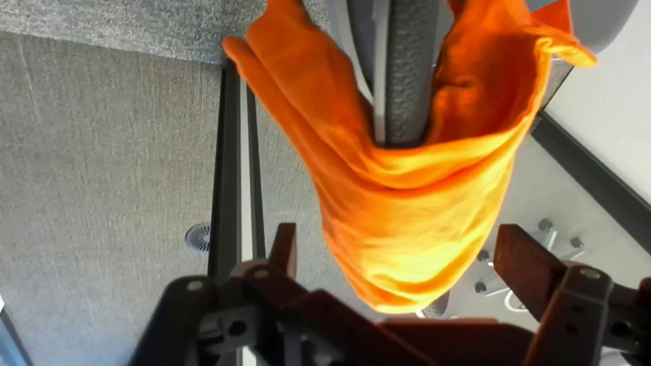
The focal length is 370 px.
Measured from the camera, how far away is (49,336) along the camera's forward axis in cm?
225.6

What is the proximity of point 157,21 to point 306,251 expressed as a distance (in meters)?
1.384

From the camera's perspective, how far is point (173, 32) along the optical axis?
1.229 meters

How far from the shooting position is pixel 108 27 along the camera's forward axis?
1.191 meters

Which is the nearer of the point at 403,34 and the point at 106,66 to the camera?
the point at 403,34

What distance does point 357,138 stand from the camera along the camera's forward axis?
0.143 m

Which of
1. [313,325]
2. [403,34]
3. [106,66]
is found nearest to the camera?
[313,325]

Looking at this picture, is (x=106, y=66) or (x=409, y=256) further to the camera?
(x=106, y=66)

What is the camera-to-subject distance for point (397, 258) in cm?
17.0

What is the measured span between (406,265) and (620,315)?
80 mm

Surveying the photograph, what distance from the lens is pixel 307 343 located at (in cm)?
9.0

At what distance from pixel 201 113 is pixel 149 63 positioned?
243 mm

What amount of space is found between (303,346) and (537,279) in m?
0.086

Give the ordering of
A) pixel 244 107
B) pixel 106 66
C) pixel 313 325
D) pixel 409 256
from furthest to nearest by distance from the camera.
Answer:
1. pixel 106 66
2. pixel 244 107
3. pixel 409 256
4. pixel 313 325

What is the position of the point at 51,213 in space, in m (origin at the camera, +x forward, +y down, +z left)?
(1.637, 0.127, 1.209)

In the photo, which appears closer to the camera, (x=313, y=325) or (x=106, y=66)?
(x=313, y=325)

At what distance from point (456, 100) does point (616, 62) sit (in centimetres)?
150.6

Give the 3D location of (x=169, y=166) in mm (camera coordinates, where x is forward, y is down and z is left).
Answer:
(1574, -76, 664)

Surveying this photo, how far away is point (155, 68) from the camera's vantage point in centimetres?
129.6

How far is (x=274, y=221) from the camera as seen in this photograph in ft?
6.349

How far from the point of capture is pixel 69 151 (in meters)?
1.454

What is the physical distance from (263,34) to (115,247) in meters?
1.973

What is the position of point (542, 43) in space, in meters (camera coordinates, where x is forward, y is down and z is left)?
(0.183, -0.070, -0.106)
